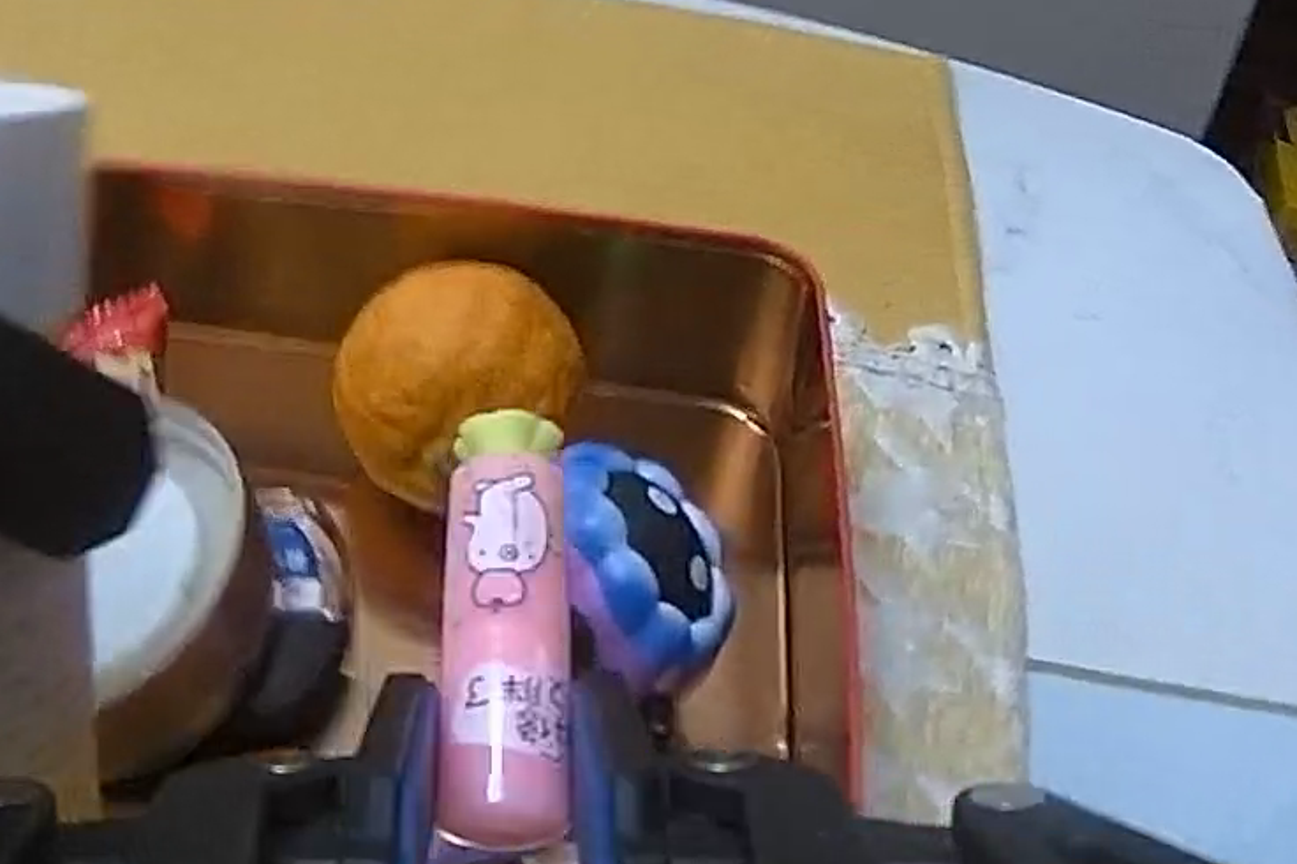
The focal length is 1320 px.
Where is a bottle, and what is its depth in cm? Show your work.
Pixel: (501, 607)
Endpoints: (443, 629), (570, 631)
Size in the image = √((570 − 443)² + (631 − 629)²) = 127 px
Actual size ≈ 1.5 cm
Depth = focal length × actual size ÷ size in the image = 1320 × 1.5 ÷ 127 = 15.6 cm
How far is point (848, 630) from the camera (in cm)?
21.2
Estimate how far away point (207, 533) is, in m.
0.236
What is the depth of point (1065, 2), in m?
1.121
